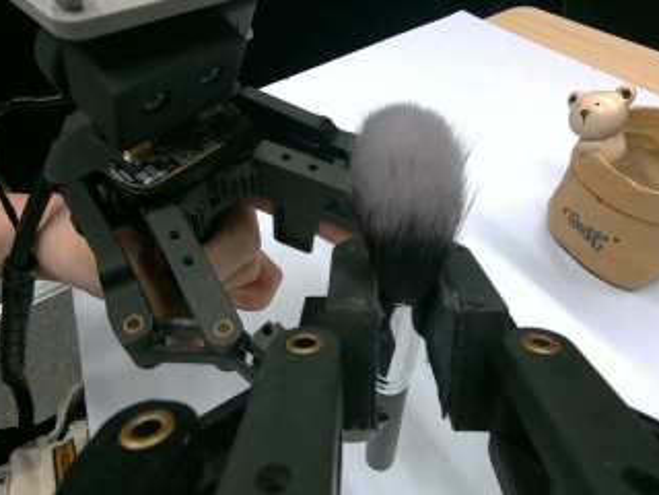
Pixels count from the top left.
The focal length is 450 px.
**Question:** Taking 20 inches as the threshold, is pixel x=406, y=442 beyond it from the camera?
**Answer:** no

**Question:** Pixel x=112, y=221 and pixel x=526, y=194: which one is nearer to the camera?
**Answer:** pixel x=112, y=221

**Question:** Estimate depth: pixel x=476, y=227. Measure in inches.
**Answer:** approx. 12.0 inches

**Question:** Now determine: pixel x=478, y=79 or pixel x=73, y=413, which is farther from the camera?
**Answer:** pixel x=478, y=79

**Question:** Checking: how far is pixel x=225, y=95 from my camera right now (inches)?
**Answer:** approx. 6.4 inches

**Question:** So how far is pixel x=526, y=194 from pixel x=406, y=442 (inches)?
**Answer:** approx. 7.8 inches

